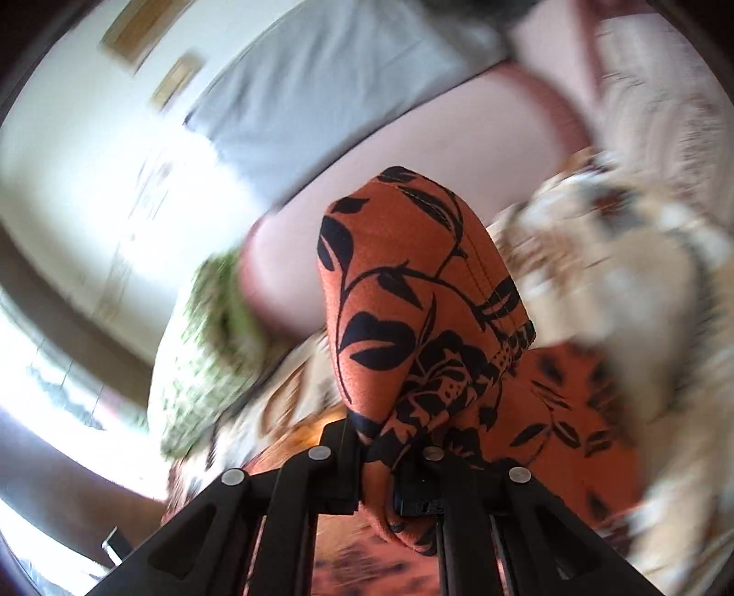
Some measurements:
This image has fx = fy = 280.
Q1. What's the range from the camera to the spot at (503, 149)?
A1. 0.348 meters

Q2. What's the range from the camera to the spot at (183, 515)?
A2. 0.046 meters

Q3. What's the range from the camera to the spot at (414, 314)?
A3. 0.085 meters

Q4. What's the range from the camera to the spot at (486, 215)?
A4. 0.405 meters

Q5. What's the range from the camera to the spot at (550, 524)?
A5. 0.046 meters

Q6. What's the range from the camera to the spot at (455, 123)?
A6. 0.354 meters

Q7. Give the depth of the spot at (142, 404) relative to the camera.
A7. 0.893 meters

